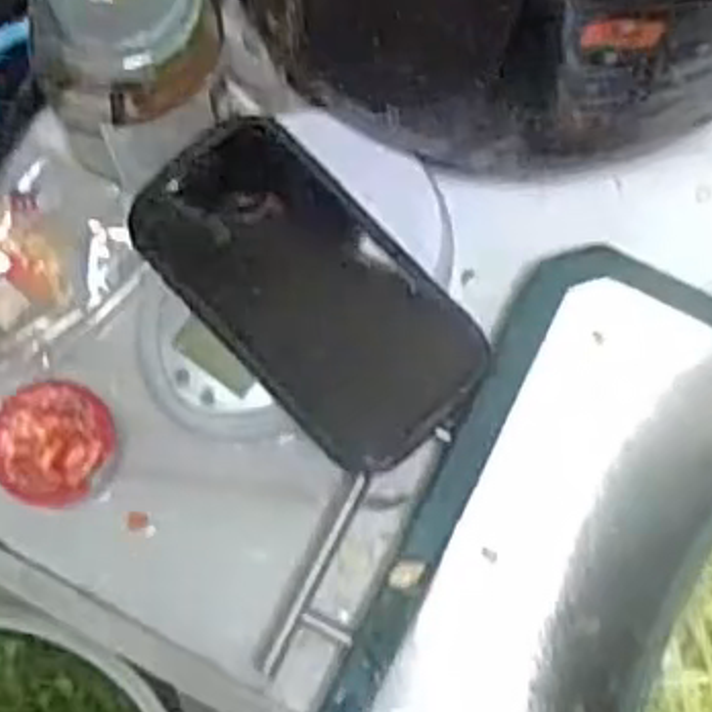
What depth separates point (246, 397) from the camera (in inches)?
20.52

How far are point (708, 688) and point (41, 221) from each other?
1.088 feet

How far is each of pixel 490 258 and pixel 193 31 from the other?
177mm

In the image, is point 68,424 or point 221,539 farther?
point 221,539

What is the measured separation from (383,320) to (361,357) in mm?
18

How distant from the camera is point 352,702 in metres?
0.493

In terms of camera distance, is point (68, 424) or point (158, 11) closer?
point (158, 11)

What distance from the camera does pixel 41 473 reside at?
1.619ft

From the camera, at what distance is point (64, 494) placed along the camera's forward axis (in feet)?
1.626

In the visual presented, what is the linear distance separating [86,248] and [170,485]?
0.414ft

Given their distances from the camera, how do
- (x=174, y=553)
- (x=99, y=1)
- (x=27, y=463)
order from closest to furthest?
(x=99, y=1) → (x=27, y=463) → (x=174, y=553)

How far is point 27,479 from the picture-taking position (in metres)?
0.492

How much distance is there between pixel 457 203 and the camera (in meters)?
0.550

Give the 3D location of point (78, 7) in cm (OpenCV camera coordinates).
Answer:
(-10.4, -13.1, 44.2)

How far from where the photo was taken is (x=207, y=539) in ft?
1.928

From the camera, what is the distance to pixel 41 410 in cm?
49.7

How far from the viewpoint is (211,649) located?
1.822ft

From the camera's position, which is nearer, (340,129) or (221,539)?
(340,129)

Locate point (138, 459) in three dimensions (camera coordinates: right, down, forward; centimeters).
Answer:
(-10.5, 5.0, 57.8)

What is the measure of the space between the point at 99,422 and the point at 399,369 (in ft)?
0.421

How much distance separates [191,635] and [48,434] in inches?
4.96

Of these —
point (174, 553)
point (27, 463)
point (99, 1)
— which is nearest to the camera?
point (99, 1)

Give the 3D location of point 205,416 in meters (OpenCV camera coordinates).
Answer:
(-0.066, 0.027, 0.528)
